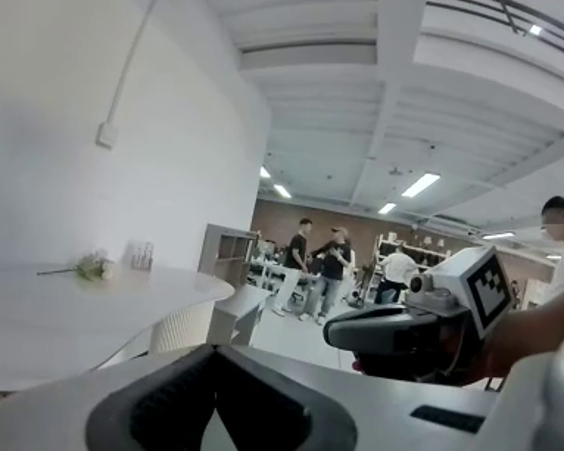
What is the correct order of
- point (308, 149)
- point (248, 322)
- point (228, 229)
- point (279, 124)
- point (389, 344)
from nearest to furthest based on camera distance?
point (389, 344), point (228, 229), point (248, 322), point (279, 124), point (308, 149)

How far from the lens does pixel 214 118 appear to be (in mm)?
1585

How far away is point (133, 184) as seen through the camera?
950 millimetres

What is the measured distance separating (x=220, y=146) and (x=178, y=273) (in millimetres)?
1124

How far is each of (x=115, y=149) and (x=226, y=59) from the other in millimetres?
1329

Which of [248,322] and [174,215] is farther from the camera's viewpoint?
[248,322]

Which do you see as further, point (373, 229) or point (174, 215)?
point (373, 229)

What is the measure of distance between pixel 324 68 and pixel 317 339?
11.158 ft

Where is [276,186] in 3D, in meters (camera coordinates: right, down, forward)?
(-0.120, -0.907, 5.226)

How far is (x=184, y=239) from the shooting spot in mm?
1469

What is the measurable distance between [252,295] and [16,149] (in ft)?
7.234

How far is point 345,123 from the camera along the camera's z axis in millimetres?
2939

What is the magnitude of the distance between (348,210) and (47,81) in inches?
238.36

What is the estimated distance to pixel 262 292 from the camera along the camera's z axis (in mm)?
2492

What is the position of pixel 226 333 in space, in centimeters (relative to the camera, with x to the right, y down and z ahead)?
(-41.2, 87.0, 162.2)

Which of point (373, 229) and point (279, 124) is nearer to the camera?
point (279, 124)

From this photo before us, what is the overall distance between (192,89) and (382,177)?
4.276 metres

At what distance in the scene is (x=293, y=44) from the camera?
5.589 feet

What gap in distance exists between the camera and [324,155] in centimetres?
406.7

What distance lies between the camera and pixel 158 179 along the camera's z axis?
1124 mm

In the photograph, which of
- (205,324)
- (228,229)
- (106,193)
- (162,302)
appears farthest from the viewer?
(228,229)

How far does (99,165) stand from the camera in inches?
29.16

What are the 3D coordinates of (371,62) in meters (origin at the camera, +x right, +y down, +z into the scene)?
(0.749, -1.220, 1.543)
